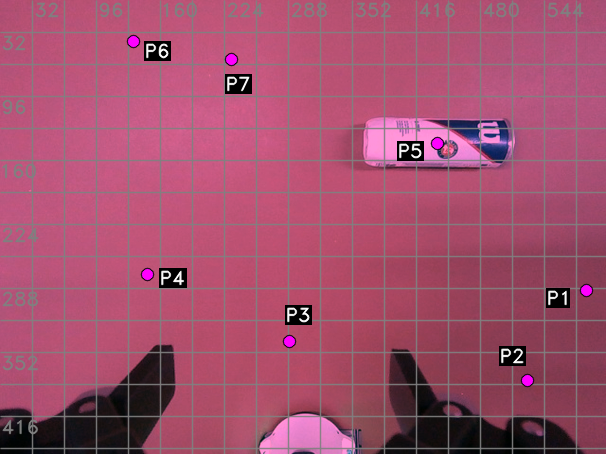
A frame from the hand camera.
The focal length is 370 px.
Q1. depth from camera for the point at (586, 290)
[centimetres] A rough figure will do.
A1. 65 cm

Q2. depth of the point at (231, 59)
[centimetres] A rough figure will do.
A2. 59 cm

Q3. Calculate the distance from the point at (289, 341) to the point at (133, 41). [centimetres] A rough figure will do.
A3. 58 cm

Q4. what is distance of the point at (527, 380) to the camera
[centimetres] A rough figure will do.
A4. 69 cm

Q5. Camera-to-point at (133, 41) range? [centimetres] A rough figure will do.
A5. 59 cm

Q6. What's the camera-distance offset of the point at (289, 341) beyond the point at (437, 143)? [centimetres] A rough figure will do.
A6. 15 cm

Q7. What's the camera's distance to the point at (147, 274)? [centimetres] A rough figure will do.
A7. 67 cm

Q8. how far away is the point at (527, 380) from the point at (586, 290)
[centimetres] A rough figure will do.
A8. 20 cm

